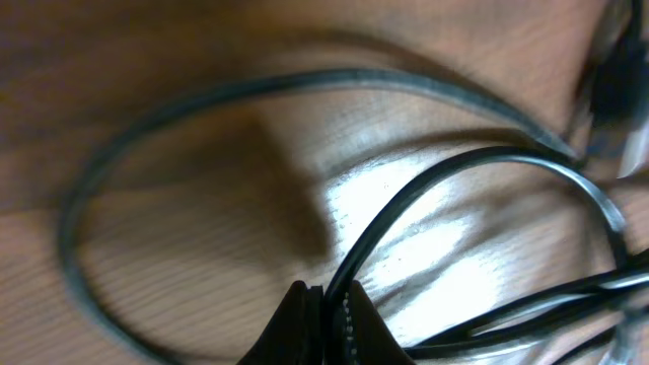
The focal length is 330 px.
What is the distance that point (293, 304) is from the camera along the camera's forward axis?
0.077 meters

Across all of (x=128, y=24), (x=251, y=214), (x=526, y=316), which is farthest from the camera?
(x=526, y=316)

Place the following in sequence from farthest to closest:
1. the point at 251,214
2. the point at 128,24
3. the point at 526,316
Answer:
the point at 526,316, the point at 251,214, the point at 128,24

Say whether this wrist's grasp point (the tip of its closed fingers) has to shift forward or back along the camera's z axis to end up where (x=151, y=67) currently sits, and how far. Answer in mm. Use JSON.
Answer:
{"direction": "back", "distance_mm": 21}

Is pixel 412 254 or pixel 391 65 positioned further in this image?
pixel 412 254

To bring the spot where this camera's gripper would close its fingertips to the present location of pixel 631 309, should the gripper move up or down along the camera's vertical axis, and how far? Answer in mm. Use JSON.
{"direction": "down", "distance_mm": 18}

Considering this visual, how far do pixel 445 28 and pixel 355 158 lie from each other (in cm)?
3.9

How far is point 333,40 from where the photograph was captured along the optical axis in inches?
3.06

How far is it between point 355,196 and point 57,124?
0.077m

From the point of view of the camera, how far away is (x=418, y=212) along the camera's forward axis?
0.337ft

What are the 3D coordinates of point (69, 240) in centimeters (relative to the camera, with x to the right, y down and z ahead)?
(-7.1, 1.6, 9.0)

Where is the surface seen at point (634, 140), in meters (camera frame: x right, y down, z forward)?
(0.096, -0.013, 0.101)

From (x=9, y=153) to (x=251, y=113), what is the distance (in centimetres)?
5.8

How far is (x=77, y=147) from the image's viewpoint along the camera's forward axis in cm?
8.0

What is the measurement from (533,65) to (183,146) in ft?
0.311

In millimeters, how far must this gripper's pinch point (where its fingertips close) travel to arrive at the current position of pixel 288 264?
16

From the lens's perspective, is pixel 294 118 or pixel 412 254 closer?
pixel 294 118

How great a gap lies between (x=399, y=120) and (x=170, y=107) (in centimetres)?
5.8

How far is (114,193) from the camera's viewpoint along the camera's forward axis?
86mm

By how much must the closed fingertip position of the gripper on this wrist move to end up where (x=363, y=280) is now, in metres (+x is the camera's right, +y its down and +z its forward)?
(0.013, -0.001, 0.016)

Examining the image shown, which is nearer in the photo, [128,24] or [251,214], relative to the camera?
[128,24]

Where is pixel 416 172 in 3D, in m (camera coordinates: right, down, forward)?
(0.026, -0.003, 0.096)

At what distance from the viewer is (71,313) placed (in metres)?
0.100

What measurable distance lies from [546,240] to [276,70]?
10.9 centimetres

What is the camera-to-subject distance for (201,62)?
76 mm

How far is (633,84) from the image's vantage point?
91mm

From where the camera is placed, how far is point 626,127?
0.323 ft
